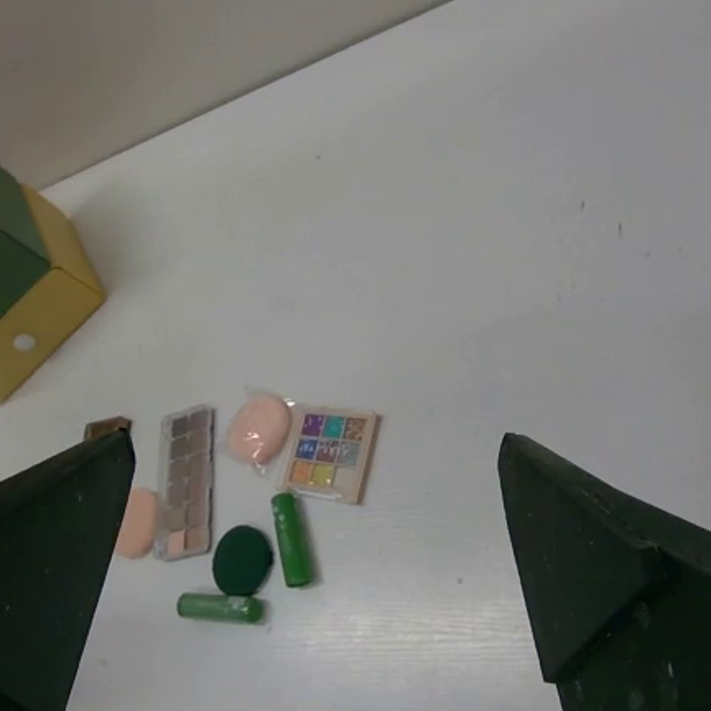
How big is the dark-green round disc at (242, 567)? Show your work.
Actual span ≈ 5.1 cm
Edges: (242, 525), (242, 594)
Apparent span = 594 - 525 = 69 px
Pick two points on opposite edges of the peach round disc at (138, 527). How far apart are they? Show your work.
Actual span ≈ 5.7 cm
Edges: (130, 557), (149, 490)
Apparent span = √((149 - 130)² + (557 - 490)²) = 70 px
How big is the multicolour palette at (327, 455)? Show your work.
Actual span ≈ 6.6 cm
Edges: (320, 495), (337, 410)
Apparent span = √((337 - 320)² + (495 - 410)²) = 87 px
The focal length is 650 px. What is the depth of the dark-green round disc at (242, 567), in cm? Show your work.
Depth = focal length × actual span / apparent span = 650 × 5.1 / 69 = 48.0 cm
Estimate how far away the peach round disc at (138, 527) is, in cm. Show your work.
Depth = focal length × actual span / apparent span = 650 × 5.7 / 70 = 52.9 cm
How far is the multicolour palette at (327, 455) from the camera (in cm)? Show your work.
Depth = focal length × actual span / apparent span = 650 × 6.6 / 87 = 49.3 cm
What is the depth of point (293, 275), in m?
0.592
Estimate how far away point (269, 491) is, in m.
0.508
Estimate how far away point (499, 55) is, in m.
0.580
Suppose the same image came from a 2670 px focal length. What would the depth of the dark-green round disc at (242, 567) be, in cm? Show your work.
Depth = focal length × actual span / apparent span = 2670 × 5.1 / 69 = 197.3 cm
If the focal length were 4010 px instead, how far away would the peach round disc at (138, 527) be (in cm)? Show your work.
Depth = focal length × actual span / apparent span = 4010 × 5.7 / 70 = 326.5 cm
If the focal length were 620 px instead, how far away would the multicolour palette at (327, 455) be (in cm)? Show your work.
Depth = focal length × actual span / apparent span = 620 × 6.6 / 87 = 47.0 cm
